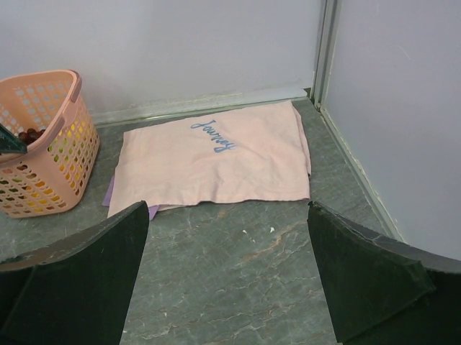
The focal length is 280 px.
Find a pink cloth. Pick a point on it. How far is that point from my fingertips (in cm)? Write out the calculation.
Where the fingertips would meet: at (226, 205), depth ≈ 14.9 cm
Pink cloth: at (234, 156), depth ≈ 59.1 cm
Ahead = object depth - fingertip depth = 59.1 - 14.9 = 44.2 cm
Right of the fingertips ≈ 1.0 cm
Down from the fingertips ≈ -5.3 cm
Total distance = √(ahead² + right² + down²) = √(44.2² + 1.0² + (-5.3)²) = 44.5 cm
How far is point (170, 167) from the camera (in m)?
0.593
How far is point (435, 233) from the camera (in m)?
0.401
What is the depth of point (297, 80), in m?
0.768
